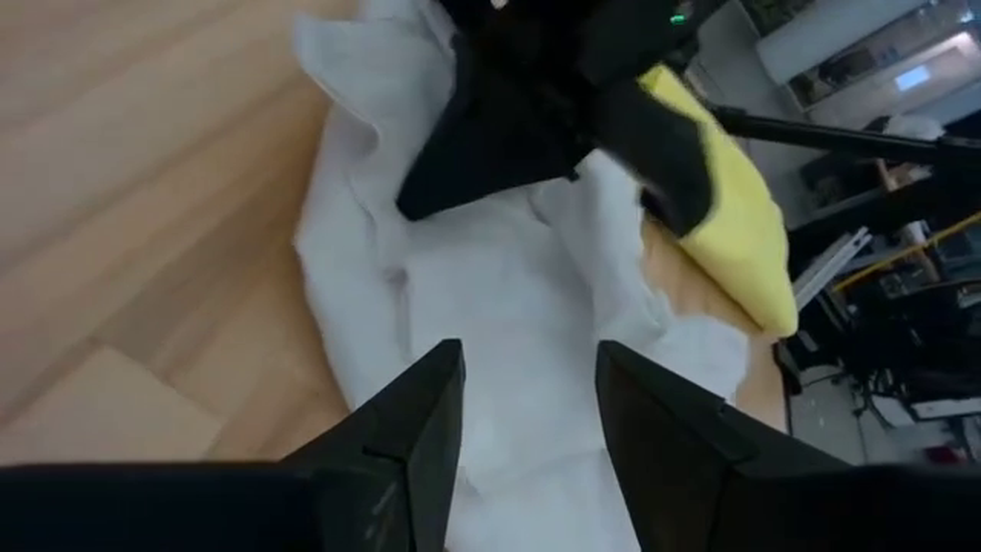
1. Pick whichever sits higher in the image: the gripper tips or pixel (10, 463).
the gripper tips
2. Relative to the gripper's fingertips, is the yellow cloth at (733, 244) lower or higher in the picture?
higher
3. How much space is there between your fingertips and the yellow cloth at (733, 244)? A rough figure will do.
405 mm
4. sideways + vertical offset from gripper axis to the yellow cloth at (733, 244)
207 mm right, 68 mm down
